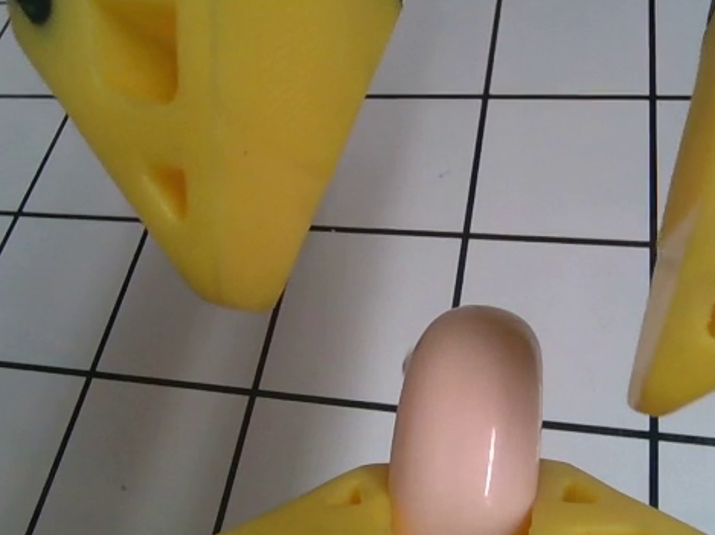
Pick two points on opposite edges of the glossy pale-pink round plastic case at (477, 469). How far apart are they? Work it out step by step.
Physical size ≈ 1.9 cm
Edges: (389, 463), (537, 474)
Size in pixels = √((537 - 389)² + (474 - 463)²) = 148 px
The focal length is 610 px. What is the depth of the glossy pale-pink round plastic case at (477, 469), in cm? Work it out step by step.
Distance = focal length × physical size / size in pixels = 610 × 1.9 / 148 = 7.8 cm
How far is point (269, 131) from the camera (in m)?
0.069
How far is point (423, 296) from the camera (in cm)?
32.4
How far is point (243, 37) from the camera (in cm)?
6.1
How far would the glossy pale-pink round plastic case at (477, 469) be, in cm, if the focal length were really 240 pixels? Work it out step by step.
Distance = focal length × physical size / size in pixels = 240 × 1.9 / 148 = 3.1 cm
